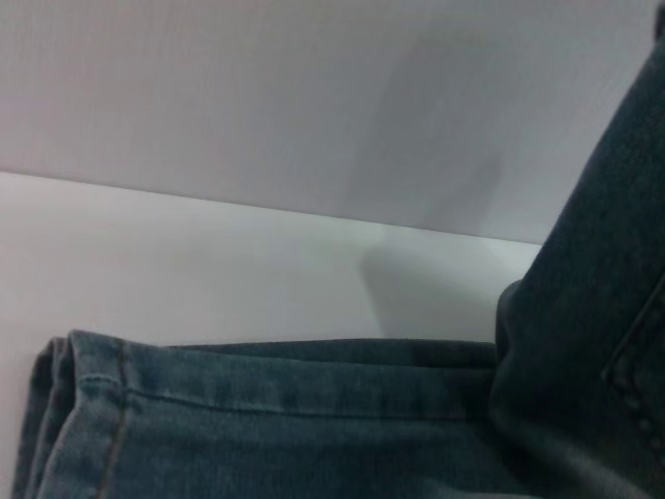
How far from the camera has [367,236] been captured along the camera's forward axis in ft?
1.210

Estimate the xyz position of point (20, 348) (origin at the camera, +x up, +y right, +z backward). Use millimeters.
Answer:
(-35, -111, -233)

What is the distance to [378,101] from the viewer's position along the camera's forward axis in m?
0.316

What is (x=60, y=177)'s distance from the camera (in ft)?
1.020

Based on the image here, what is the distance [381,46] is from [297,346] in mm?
143

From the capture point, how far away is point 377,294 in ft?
1.089

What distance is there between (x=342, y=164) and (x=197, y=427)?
169 millimetres

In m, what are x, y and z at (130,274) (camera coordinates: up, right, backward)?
(-0.010, -0.086, -0.281)

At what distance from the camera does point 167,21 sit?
26.6 centimetres

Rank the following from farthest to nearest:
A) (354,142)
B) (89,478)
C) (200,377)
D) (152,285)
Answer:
1. (354,142)
2. (152,285)
3. (200,377)
4. (89,478)

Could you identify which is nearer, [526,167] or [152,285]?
[152,285]

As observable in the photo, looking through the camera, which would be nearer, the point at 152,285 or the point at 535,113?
the point at 152,285

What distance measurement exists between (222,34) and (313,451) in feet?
0.581

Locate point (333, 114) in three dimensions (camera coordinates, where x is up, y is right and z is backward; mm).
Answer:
(69, 4, -316)

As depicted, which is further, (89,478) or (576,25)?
(576,25)

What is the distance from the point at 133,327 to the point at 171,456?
0.211ft

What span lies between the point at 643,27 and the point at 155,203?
10.26 inches

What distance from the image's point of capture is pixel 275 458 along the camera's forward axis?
228 mm

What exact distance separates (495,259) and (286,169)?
0.151 m

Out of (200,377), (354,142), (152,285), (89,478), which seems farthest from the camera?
(354,142)

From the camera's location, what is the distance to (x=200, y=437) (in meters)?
0.222

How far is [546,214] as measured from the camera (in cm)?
40.8

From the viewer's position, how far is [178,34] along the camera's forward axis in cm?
27.1
